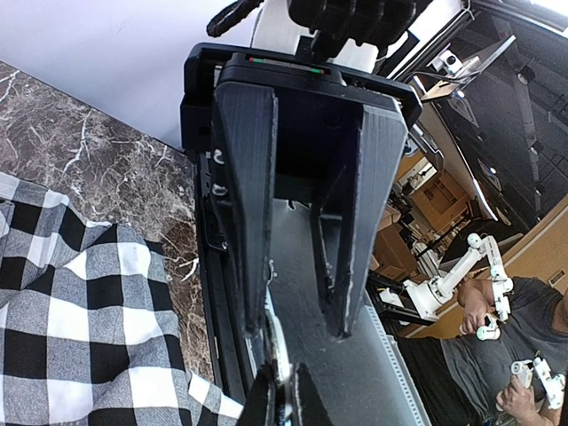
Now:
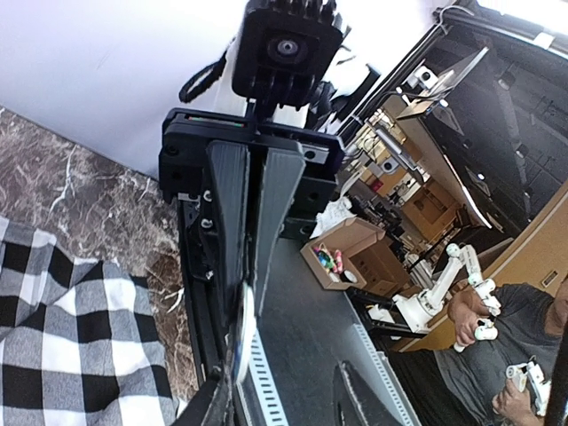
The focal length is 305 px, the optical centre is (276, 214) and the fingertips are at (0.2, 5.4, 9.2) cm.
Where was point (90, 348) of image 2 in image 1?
[99, 314]
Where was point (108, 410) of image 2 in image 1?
[117, 381]
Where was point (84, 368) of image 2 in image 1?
[93, 336]
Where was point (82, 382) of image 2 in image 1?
[90, 351]
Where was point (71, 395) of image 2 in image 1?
[77, 364]
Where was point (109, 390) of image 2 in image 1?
[118, 360]
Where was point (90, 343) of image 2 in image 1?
[100, 310]
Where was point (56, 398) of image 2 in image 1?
[61, 367]
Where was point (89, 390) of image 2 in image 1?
[97, 359]
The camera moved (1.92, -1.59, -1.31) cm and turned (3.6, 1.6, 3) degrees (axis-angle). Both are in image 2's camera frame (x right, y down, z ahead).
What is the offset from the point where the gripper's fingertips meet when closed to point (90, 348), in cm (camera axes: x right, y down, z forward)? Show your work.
Same point in image 1: (99, 314)
Lens distortion: too large to triangulate
Depth by eye ~ 24.6 cm
Right of the camera ~ -18.7 cm
Down from the camera ~ 13.5 cm
Offset = (right, down, depth) - fingertips = (-18.7, 13.5, 24.6) - (0.2, 5.4, 9.2) = (-18.9, 8.1, 15.4) cm
If I closed now, would that point be between the fingertips? no
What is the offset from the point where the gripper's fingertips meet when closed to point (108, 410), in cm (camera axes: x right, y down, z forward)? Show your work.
Same point in image 1: (117, 381)
Lens distortion: too large to triangulate
Depth by eye ~ 19.6 cm
Right of the camera ~ -14.4 cm
Down from the camera ~ 16.8 cm
Offset = (right, down, depth) - fingertips = (-14.4, 16.8, 19.6) - (0.2, 5.4, 9.2) = (-14.6, 11.4, 10.4) cm
If I closed now, would that point be between the fingertips? no
